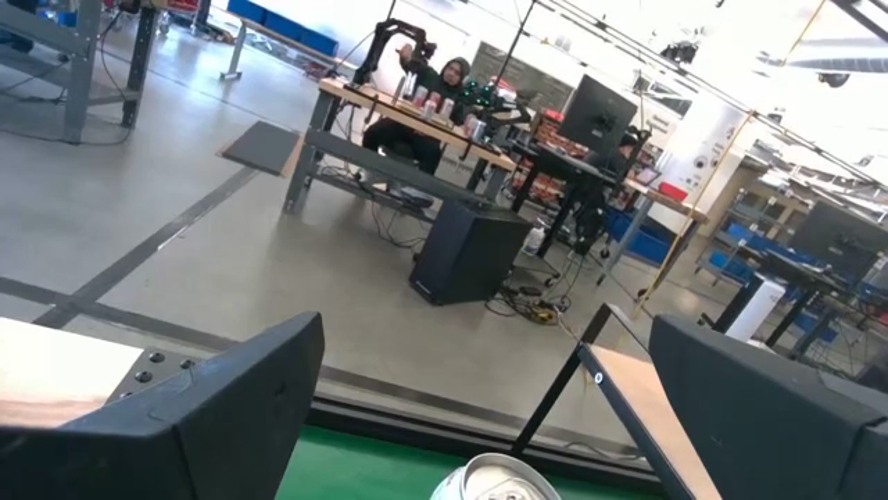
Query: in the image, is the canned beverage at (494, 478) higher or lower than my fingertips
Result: The canned beverage at (494, 478) is lower in the image.
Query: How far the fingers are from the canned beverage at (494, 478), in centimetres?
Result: Something like 30.0 centimetres.
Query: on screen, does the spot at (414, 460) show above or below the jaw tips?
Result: In the photo, the spot at (414, 460) is below the jaw tips.
